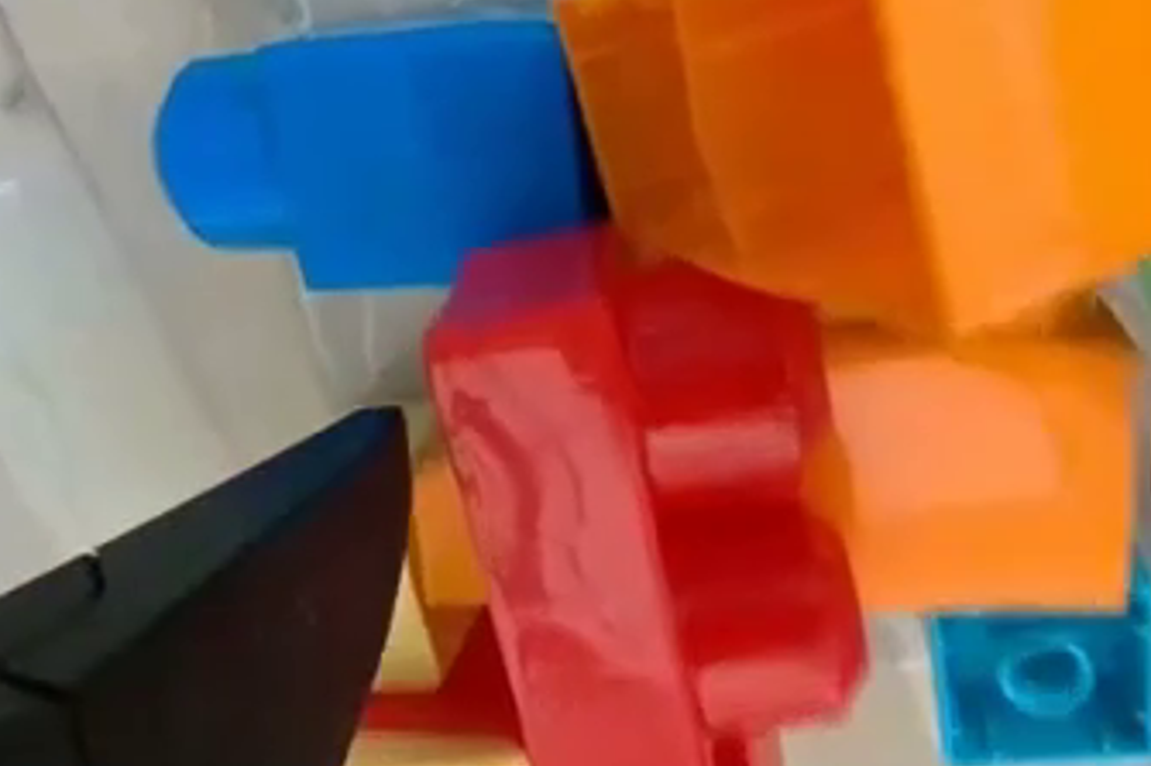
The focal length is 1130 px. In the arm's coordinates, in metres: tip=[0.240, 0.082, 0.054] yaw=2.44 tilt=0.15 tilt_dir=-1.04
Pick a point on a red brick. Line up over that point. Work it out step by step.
Red brick: at (627, 520)
Spot straight below the gripper: (818, 440)
Error right in the image ~ -0.018 m
Error up in the image ~ -0.006 m
Image right, in the arm's axes = (cos(yaw), sin(yaw)) = (cos(2.44), sin(2.44)) = (-0.764, 0.645)
Image up, in the arm's axes = (-sin(yaw), cos(yaw)) = (-0.645, -0.764)
Move = error right * image right + error up * image up = -0.018 * (-0.764, 0.645) + (-0.006) * (-0.645, -0.764) = (0.018, -0.007) m
New position = tip + move = (0.240, 0.082) + (0.018, -0.007) = (0.258, 0.075) m
Distance to move = sqrt(0.018**2 + (-0.007)**2) = 0.019 m
Lined up to begin with (within 0.02 m)? 0.019 < 0.02, so yes
